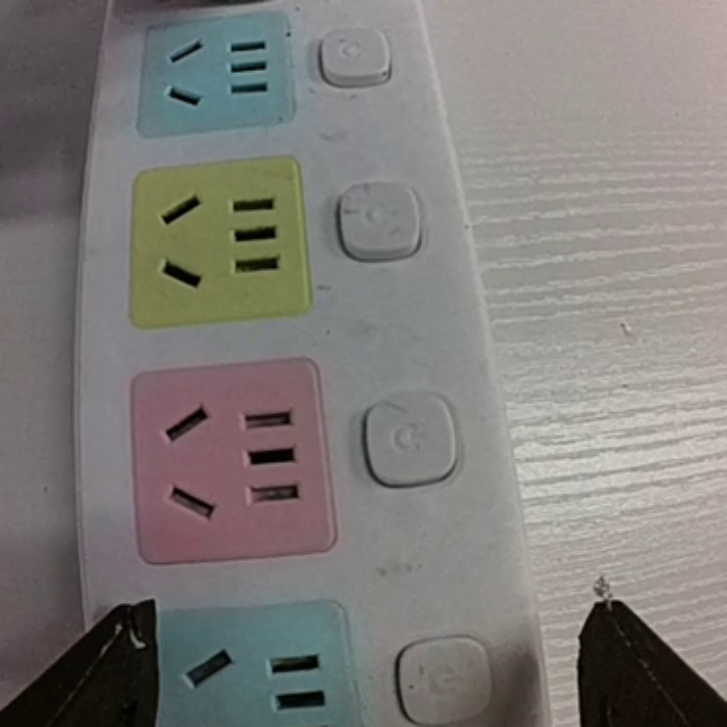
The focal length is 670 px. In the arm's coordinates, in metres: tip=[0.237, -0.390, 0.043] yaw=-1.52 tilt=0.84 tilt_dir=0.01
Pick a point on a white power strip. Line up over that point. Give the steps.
White power strip: pixel (296, 455)
Where the gripper would land: (367, 643)
Gap right in the picture: about -0.011 m
Gap up in the picture: about 0.032 m
Picture right, in the arm's axes = (cos(yaw), sin(yaw)) = (cos(-1.52), sin(-1.52)) = (0.051, -0.999)
Picture up, in the arm's axes = (-sin(yaw), cos(yaw)) = (0.999, 0.051)
Move = gap right * picture right + gap up * picture up = -0.011 * (0.051, -0.999) + 0.032 * (0.999, 0.051) = (0.031, 0.013) m
Target = tip + move = (0.237, -0.390) + (0.031, 0.013) = (0.268, -0.377) m
Distance to move = sqrt(0.031^2 + 0.013^2) = 0.034 m
Lined up already (within 0.02 m)? 0.034 >= 0.02, so no
